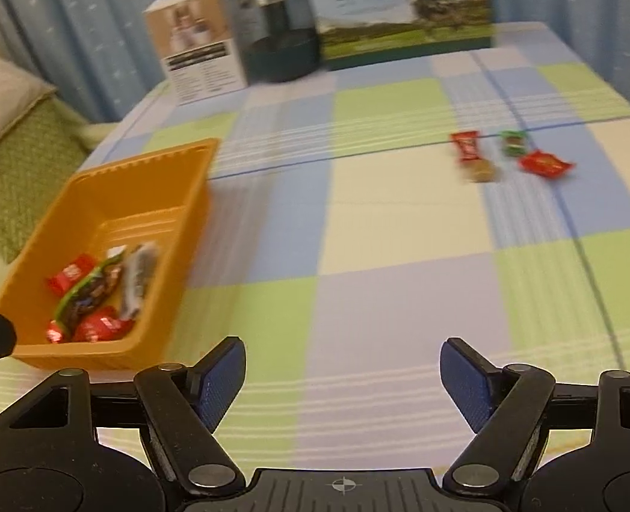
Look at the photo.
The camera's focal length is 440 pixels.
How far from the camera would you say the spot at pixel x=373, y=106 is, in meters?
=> 0.562 meters
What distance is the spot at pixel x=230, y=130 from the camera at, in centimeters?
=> 61.5 centimeters
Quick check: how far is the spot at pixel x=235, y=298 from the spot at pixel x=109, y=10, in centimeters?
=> 120.8 centimeters
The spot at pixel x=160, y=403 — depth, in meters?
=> 0.080 meters
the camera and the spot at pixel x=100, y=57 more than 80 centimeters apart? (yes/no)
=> yes
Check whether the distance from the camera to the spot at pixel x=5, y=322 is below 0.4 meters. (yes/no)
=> yes
